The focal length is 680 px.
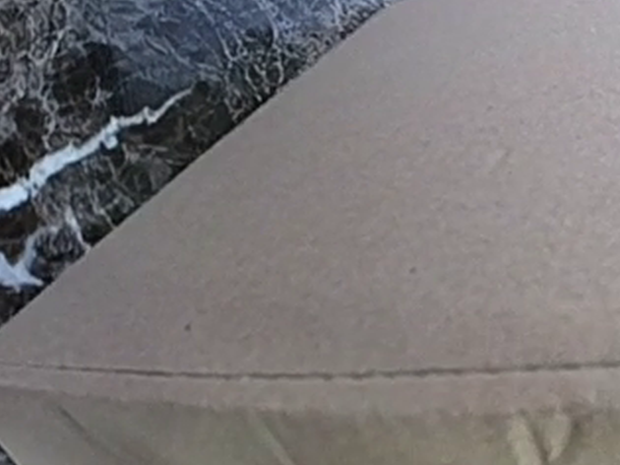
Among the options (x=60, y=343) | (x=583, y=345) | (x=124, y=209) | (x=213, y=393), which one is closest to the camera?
(x=583, y=345)

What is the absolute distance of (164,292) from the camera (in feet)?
0.383

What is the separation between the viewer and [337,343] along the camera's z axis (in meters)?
0.081

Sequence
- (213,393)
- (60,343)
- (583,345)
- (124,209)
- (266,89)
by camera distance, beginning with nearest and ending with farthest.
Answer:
(583,345), (213,393), (60,343), (124,209), (266,89)

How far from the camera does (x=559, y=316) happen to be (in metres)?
0.066

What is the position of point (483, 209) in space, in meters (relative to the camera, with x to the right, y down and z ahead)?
(0.024, -0.003, 0.092)

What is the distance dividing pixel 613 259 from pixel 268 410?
0.042 metres

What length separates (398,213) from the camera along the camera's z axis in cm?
10.3

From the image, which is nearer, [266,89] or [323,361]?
[323,361]

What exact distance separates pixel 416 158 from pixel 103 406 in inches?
2.64

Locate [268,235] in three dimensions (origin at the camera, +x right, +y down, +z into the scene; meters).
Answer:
(-0.007, 0.001, 0.118)

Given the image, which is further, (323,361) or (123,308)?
(123,308)

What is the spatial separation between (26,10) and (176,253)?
0.308ft

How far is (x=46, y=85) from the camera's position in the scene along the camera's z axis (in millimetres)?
174

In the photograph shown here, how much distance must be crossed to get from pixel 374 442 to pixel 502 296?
0.021m

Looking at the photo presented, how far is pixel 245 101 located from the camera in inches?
9.13

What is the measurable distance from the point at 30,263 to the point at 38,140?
0.033 meters

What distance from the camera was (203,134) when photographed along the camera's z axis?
21.6 centimetres

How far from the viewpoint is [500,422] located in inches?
2.37

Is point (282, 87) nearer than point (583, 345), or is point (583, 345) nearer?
point (583, 345)

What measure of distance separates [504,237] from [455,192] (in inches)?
0.70

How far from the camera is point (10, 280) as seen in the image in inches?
6.34

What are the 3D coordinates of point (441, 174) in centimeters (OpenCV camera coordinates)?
(2.1, -0.9, 10.7)
